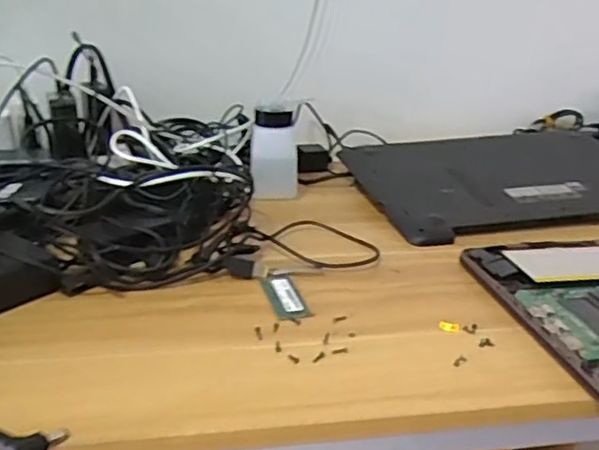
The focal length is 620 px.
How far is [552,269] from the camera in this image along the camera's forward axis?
1.730 feet

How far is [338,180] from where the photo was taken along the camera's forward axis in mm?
780

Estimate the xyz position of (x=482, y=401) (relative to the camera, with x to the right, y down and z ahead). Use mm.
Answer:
(115, 111, 392)

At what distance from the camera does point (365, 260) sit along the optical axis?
0.574 metres

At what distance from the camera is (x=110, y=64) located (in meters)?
0.980

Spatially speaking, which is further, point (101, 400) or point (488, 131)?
point (488, 131)

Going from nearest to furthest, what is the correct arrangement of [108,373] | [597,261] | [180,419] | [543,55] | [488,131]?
[180,419], [108,373], [597,261], [543,55], [488,131]

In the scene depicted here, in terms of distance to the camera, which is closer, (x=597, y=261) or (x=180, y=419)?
(x=180, y=419)

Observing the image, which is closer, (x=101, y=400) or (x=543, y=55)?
(x=101, y=400)

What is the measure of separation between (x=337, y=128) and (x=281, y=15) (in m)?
0.190

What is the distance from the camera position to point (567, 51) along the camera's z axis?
0.992 metres

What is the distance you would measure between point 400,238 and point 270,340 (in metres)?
0.228

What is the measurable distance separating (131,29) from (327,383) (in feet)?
2.343

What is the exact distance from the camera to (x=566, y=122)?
91.7cm

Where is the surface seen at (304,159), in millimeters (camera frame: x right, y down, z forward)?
(7, -84, 799)

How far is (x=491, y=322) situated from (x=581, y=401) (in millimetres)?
103

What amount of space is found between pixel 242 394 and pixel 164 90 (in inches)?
28.67

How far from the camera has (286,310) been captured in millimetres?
486

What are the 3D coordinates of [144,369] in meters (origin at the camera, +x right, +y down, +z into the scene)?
(-0.103, 0.097, 0.416)

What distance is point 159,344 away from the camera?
1.455 feet

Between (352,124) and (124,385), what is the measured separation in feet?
1.959

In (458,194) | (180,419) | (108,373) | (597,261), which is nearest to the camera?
(180,419)

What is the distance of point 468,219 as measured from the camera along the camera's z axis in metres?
0.634
